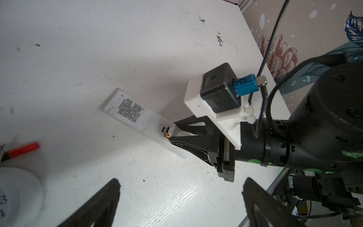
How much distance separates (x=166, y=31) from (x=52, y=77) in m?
0.28

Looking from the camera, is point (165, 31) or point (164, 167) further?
point (165, 31)

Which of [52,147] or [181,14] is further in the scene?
[181,14]

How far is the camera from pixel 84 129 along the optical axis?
21.0 centimetres

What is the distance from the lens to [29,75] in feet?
0.65

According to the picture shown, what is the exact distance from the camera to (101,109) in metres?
0.23

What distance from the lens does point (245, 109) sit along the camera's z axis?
119mm

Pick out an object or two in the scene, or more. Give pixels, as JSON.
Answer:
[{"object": "battery", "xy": [166, 136]}]

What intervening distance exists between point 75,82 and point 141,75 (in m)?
0.12

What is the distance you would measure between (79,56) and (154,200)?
0.934ft

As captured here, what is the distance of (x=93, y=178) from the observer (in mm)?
198

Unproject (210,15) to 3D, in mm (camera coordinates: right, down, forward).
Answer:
(121, -356, 512)

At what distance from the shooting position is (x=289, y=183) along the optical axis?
0.40 m

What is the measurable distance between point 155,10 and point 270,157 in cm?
43.2

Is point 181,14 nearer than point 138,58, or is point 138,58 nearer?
point 138,58

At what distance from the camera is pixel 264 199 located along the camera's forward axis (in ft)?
0.23

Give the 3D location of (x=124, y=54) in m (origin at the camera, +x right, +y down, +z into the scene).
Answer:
(-0.124, -0.117, 0.285)

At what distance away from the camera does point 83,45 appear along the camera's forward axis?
0.818ft
